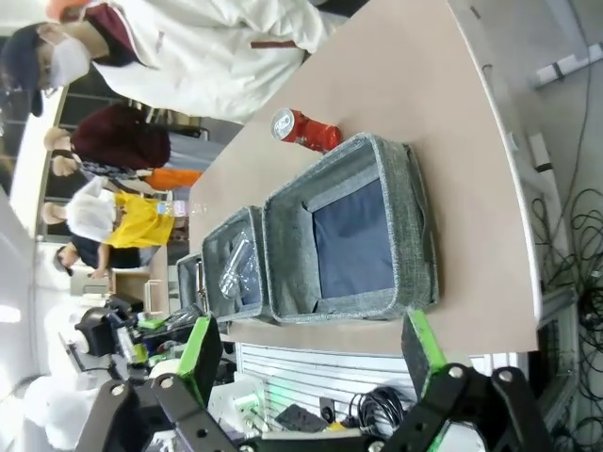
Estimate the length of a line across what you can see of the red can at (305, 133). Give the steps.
Real span ≈ 4.6 cm
Edges: (302, 145), (310, 118)
Span in pixels = √((310 - 302)² + (145 - 118)²) = 28 px
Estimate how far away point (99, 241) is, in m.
2.357
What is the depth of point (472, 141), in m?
0.370
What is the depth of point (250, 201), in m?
0.871
